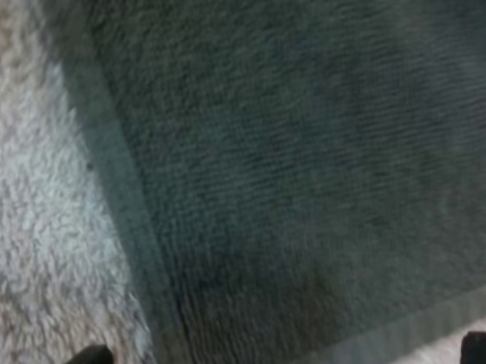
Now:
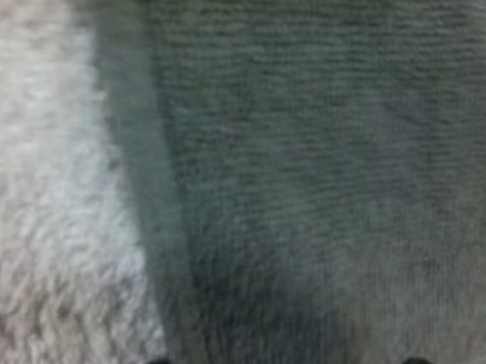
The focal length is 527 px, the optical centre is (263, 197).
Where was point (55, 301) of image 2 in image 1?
[55, 279]
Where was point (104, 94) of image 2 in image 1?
[74, 108]
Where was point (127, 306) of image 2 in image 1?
[114, 281]
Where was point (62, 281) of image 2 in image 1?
[58, 262]
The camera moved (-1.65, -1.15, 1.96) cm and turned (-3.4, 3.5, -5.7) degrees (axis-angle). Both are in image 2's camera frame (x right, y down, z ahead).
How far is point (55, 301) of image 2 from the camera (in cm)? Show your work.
Same point in image 1: (55, 279)
Lens distortion: small
Without the rotation = (55, 279) rotated by (3.4, -3.5, 5.7) degrees = (13, 226)
Shift in y = 226 - 301 = -75 px
Pixels from centre = 226 - 197 = 29 px
Depth = (focal length * move down - pixels from centre * move ahead) / shift = (527 * (-1.15) - 29 * 1.96) / (-75) = (-606.05 - 56.84) / (-75) = -662.89 / (-75) = 8.8 cm
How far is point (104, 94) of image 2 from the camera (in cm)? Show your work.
Same point in image 1: (74, 108)
Lens distortion: small
Without the rotation = (74, 108) rotated by (3.4, -3.5, 5.7) degrees = (46, 52)
Shift in x = 46 - 104 = -58 px
Pixels from centre = 46 - 263 = -217 px
Depth = (focal length * move right - pixels from centre * move ahead) / shift = (527 * (-1.65) - (-217) * 1.96) / (-58) = (-869.55 - (-425.32)) / (-58) = -444.23 / (-58) = 7.7 cm
